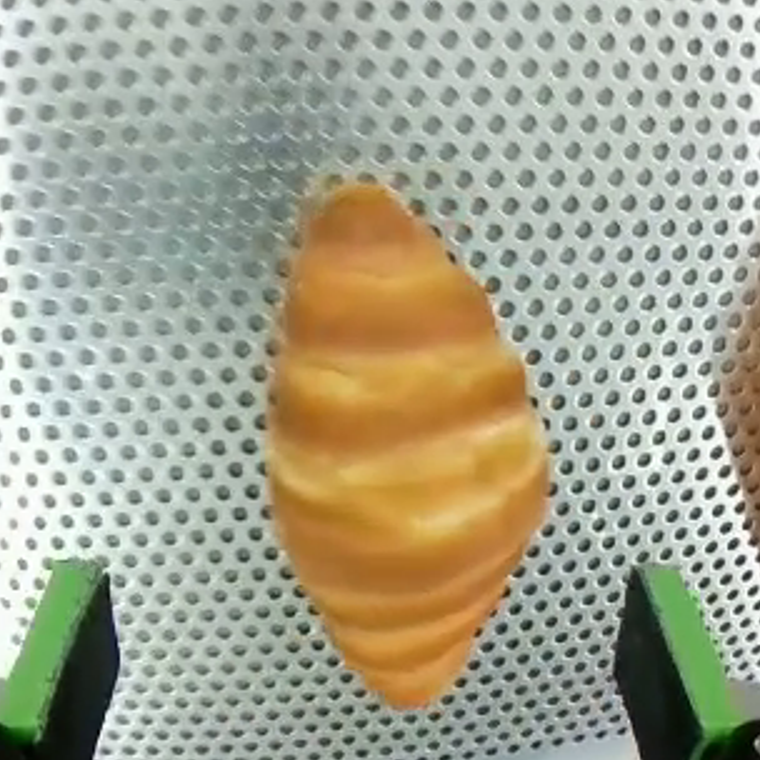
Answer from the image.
1. Should the operator aim the camera further right or left to frame the perforated metal tray at (83, 66) in the middle? Return JSON.
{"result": "left"}
2. Would the gripper need to open wider for the croissant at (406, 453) than for the perforated metal tray at (83, 66)? Return JSON.
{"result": "no"}
